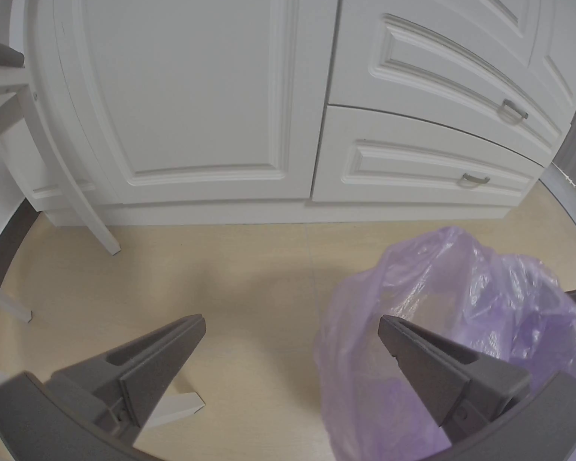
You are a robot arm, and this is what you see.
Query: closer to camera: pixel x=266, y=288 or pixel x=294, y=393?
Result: Pixel x=294, y=393.
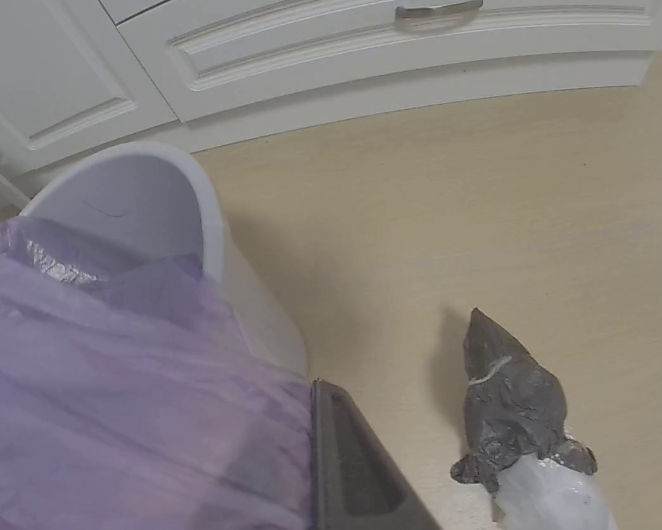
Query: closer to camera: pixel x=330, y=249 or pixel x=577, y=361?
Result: Pixel x=577, y=361.
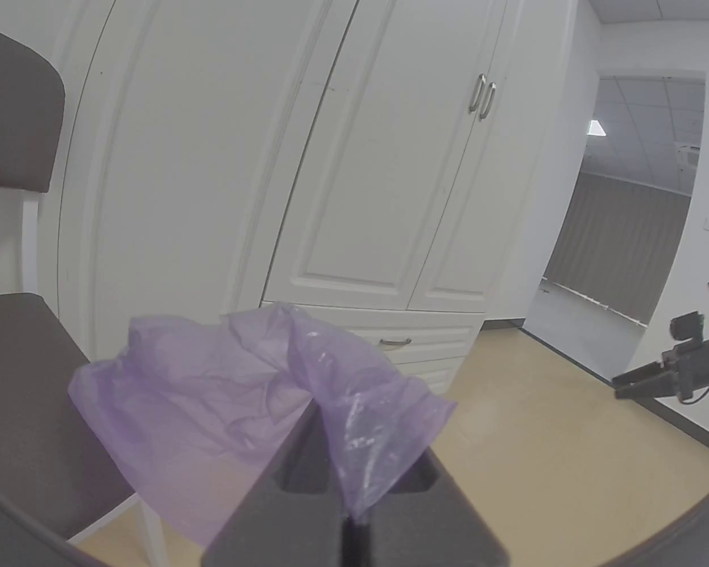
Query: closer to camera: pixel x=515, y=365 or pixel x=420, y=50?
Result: Pixel x=420, y=50.
